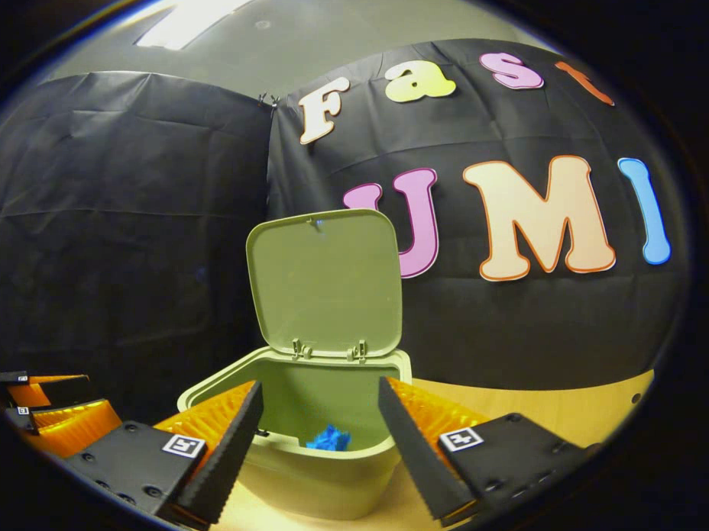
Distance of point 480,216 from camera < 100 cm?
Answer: yep
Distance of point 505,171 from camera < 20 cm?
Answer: nope
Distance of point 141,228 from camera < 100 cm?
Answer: yep
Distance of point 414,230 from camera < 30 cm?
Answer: nope
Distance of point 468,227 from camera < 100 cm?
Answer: yep
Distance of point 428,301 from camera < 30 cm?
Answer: nope
